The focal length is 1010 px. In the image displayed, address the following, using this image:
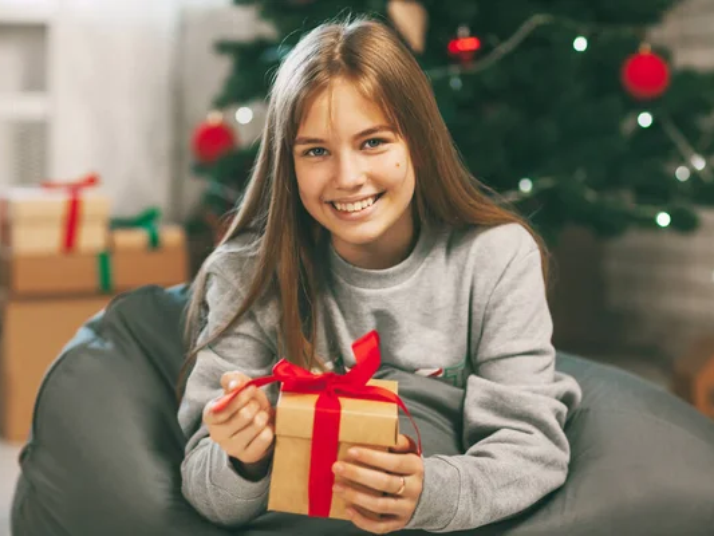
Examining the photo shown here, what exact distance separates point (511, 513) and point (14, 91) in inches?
91.4

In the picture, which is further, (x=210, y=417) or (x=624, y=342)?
(x=624, y=342)

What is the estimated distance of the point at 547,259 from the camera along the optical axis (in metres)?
1.58

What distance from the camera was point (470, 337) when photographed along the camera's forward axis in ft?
4.68

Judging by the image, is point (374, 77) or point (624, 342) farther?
point (624, 342)

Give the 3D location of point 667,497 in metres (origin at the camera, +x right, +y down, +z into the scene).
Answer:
(0.42, 0.31, 1.36)

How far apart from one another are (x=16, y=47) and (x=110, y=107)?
322mm

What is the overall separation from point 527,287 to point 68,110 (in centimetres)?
202

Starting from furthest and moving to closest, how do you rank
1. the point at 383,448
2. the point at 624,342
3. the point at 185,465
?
1. the point at 624,342
2. the point at 185,465
3. the point at 383,448

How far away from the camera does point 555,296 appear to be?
3396mm

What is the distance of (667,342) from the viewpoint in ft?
10.9

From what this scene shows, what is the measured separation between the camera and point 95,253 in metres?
2.59

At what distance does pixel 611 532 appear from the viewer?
4.35ft

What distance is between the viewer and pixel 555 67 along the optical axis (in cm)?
256

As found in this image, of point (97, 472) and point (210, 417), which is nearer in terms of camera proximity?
point (210, 417)

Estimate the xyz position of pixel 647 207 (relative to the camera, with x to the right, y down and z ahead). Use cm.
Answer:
(77, -16, 266)

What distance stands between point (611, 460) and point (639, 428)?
0.11 meters

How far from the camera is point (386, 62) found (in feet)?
4.28

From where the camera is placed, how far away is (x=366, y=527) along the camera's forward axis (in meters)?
1.11

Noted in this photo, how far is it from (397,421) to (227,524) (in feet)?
1.17

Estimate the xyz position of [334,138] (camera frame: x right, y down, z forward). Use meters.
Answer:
(-0.03, -0.16, 1.27)

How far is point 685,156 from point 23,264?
174 cm

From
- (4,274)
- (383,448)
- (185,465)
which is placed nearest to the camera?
(383,448)
